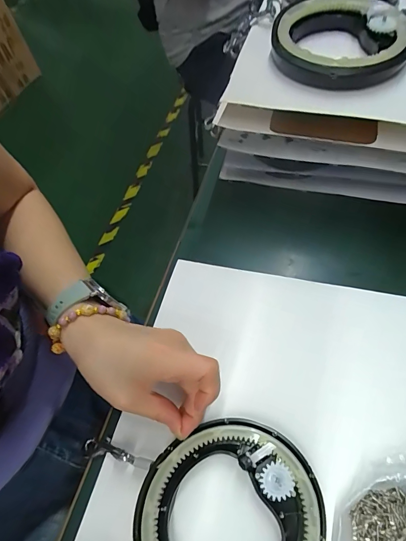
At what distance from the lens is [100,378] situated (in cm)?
23.4

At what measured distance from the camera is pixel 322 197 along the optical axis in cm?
39.7

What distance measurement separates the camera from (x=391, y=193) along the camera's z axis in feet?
1.187

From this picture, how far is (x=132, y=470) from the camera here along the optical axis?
0.250 m

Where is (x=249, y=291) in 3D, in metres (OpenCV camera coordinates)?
(0.052, 0.026, 0.340)

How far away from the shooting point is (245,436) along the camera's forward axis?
0.231 meters

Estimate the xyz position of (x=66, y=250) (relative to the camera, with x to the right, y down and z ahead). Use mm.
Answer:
(-124, -14, 327)

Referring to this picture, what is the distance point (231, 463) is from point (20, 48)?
235.6 cm

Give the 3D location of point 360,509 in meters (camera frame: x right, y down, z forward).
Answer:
(0.112, 0.170, 0.194)

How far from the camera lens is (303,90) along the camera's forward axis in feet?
1.069

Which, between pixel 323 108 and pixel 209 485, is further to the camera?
pixel 323 108

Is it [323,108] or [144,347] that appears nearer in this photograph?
[144,347]

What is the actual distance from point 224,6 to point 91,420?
3.113 feet

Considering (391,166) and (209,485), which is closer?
(209,485)

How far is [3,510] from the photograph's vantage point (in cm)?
29.7

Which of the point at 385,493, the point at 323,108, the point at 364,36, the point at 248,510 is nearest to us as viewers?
the point at 385,493

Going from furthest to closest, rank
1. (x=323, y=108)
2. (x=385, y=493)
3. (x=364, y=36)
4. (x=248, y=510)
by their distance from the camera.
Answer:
1. (x=364, y=36)
2. (x=323, y=108)
3. (x=248, y=510)
4. (x=385, y=493)

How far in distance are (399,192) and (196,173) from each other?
1.174 metres

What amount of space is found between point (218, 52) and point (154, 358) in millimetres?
982

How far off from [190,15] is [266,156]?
0.740 m

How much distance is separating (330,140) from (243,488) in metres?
0.321

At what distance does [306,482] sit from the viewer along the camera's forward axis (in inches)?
8.05

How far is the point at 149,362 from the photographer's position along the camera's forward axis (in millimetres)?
219
